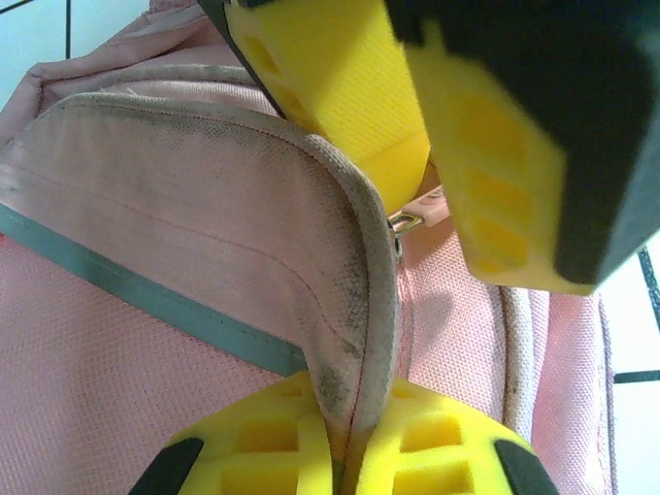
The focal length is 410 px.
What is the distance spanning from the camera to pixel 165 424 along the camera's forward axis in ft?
0.385

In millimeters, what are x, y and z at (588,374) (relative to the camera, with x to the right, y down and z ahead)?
(80, 38, 124)

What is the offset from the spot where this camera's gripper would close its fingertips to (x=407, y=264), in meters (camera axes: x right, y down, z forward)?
(0.021, -0.030, 0.019)

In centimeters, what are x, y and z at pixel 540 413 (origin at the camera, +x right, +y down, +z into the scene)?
(6.6, 5.0, 12.5)

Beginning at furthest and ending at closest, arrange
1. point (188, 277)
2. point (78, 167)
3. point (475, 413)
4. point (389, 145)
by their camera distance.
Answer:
point (78, 167), point (188, 277), point (389, 145), point (475, 413)

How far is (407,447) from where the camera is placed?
6.8cm

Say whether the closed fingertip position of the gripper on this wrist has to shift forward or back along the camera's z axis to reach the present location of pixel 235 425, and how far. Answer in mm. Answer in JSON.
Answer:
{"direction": "back", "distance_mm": 25}

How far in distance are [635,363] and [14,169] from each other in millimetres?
262

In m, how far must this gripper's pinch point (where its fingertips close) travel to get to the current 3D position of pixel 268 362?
0.022

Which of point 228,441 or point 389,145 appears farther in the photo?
point 389,145

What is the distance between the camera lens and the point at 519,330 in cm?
10.5

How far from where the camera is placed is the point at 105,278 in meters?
0.137

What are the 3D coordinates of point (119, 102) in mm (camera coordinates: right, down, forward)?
(-70, -49, 135)

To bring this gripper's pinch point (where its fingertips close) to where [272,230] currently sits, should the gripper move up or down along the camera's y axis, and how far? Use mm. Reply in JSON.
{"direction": "up", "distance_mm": 39}

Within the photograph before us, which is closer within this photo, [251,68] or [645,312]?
[251,68]

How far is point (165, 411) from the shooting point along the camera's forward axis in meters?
0.118

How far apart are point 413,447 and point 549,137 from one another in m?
0.054

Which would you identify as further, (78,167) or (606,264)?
(78,167)

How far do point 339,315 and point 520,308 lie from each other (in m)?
0.056

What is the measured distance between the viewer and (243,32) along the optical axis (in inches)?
3.03

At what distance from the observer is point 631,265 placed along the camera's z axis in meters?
0.165

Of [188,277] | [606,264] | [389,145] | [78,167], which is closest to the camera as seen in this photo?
[606,264]

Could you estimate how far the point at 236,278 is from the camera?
112 millimetres

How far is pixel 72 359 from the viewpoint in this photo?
0.134m

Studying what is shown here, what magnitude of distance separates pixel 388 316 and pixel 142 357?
0.290 ft

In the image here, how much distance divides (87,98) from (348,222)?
0.397 ft

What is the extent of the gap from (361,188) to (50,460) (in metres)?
0.132
